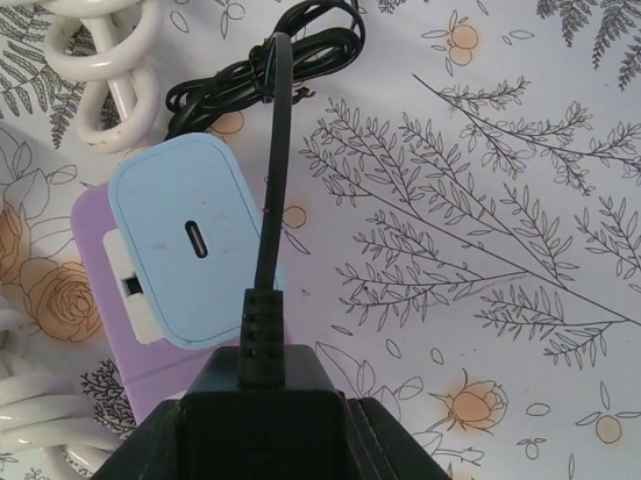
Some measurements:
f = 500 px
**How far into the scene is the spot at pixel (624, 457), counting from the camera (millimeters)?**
around 183 millimeters

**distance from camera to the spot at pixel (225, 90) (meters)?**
around 0.168 meters

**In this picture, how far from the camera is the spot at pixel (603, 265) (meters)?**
around 0.192 meters

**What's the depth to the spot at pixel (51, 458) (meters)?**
around 0.134 meters

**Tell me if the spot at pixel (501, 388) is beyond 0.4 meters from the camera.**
no

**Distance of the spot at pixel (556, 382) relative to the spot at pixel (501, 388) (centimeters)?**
around 2.0 centimeters

